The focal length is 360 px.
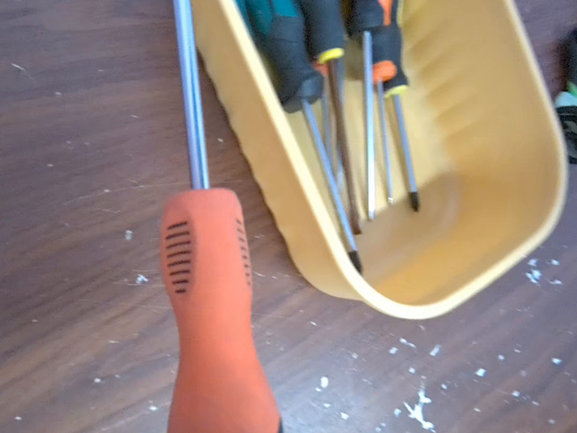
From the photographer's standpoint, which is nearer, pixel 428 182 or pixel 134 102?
pixel 134 102

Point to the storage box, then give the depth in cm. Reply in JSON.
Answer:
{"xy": [491, 82], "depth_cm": 25.8}

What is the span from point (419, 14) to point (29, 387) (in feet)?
1.03

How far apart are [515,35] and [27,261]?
0.29 metres

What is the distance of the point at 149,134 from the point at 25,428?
156mm

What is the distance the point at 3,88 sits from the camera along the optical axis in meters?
0.17

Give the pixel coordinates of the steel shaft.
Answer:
[191,82]

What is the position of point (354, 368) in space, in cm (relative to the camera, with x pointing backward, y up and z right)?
(-23.4, -9.2, 4.1)

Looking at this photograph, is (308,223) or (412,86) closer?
(308,223)

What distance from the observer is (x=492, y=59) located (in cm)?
25.3

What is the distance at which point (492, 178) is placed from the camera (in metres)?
0.27

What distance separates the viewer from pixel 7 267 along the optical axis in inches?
6.10

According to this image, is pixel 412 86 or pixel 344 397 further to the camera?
pixel 412 86

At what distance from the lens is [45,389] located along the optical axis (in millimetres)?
153

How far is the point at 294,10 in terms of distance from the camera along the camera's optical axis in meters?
0.22

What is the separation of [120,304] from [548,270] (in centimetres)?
33.4

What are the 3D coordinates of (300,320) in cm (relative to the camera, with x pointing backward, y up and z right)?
(-22.2, -6.1, 0.6)

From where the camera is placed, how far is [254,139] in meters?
0.19

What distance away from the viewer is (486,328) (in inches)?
11.43
